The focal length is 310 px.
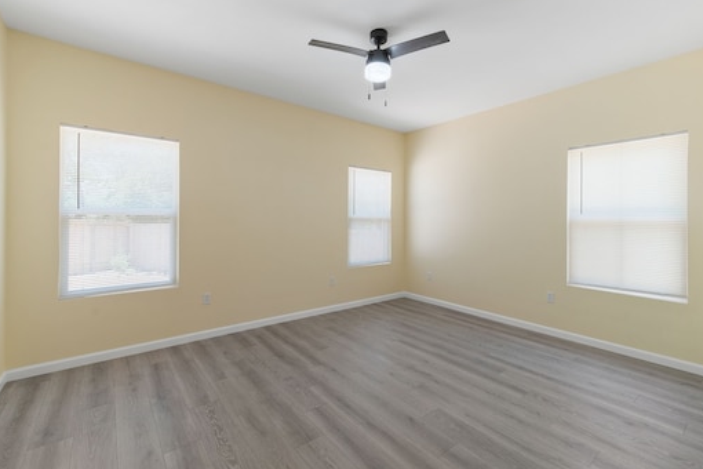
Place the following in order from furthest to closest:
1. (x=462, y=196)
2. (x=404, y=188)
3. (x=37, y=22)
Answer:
(x=404, y=188)
(x=462, y=196)
(x=37, y=22)

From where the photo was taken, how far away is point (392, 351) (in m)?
3.25

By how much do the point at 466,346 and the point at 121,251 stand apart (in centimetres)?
361

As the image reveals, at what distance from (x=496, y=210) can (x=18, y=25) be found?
16.7 feet

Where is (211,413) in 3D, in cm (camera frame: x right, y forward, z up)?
(-96, 218, -121)

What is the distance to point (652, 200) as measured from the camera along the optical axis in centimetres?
309

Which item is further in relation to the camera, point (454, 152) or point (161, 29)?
point (454, 152)

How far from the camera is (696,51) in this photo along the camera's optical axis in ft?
8.89

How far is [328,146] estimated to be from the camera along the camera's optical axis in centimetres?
446

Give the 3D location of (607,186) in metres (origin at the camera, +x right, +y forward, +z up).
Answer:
(2.74, 3.38, 0.52)

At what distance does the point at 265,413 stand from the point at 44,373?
2.07 metres

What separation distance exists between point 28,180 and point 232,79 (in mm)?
2014

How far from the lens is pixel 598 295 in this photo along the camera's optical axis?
338 cm

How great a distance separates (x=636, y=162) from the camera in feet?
10.4

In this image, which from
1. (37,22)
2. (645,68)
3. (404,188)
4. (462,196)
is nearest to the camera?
(37,22)

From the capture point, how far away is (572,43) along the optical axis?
8.59 ft

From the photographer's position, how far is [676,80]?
111 inches

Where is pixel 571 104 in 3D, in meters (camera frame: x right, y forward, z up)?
(2.45, 3.48, 1.46)

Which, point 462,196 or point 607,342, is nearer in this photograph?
point 607,342

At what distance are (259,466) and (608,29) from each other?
3840 mm

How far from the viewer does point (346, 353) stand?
3.17 metres

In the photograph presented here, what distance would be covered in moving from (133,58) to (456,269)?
460 cm
